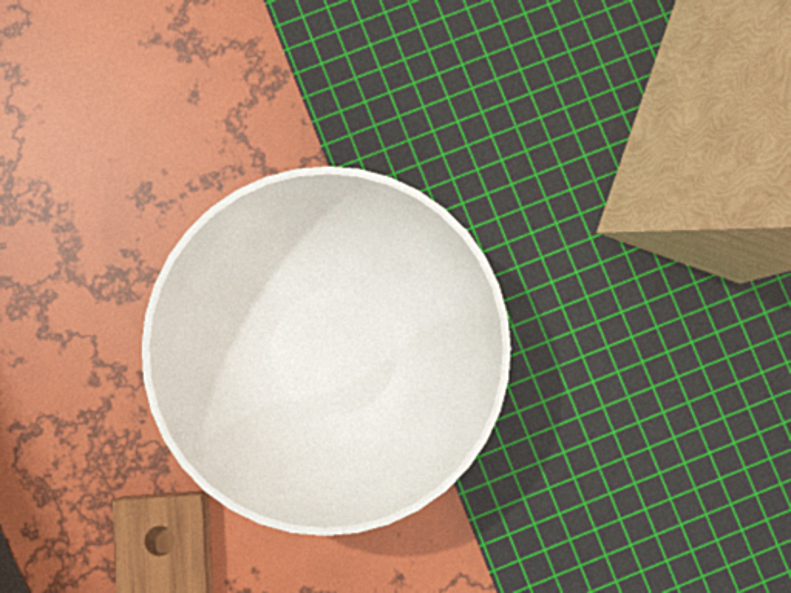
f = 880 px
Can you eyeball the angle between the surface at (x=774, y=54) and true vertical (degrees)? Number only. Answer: 23
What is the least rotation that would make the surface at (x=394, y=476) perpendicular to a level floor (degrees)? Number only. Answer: 30
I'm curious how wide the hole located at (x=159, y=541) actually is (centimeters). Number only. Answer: 1.4
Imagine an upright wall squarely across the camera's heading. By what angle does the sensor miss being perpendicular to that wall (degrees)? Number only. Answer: 5
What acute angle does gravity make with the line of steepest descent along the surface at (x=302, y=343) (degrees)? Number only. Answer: 90
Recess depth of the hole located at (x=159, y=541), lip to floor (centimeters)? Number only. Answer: 0.7
